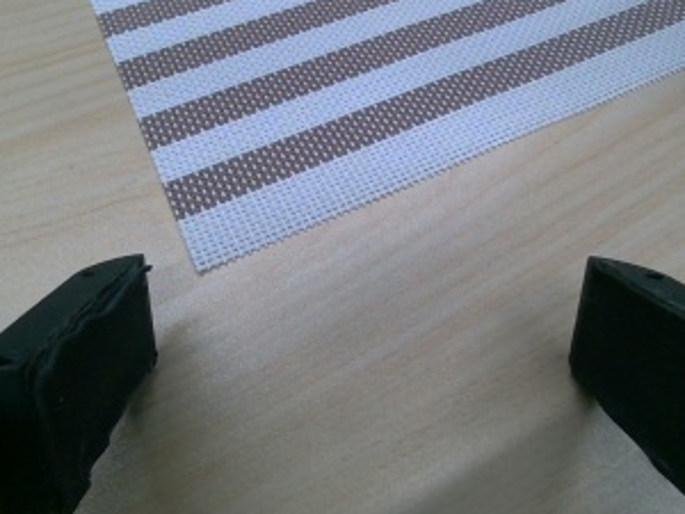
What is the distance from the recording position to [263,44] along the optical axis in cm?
14.3

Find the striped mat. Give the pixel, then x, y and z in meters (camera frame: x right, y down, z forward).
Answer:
[409, 97], at (0.018, -0.044, 0.136)

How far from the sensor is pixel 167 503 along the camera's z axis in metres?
0.09

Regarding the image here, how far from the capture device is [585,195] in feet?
0.41

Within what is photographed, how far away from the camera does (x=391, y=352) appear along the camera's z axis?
105mm

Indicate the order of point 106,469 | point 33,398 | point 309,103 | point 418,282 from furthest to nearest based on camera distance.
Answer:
point 309,103 → point 418,282 → point 106,469 → point 33,398

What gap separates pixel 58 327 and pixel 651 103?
0.502 feet

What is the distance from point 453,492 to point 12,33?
0.17m

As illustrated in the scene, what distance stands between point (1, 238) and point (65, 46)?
6.3cm

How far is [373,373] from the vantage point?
102 millimetres

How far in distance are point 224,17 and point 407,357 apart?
0.11m

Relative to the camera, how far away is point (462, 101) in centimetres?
13.6

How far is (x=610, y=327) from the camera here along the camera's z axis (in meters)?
0.08

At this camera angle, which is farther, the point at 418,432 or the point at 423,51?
the point at 423,51

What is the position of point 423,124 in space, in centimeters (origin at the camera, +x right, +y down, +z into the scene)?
(2.1, -3.5, 13.2)

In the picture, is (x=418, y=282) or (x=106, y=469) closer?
(x=106, y=469)

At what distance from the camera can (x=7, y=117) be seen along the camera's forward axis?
0.13 meters

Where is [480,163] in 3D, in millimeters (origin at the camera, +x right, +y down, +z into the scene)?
(35, -24, 127)
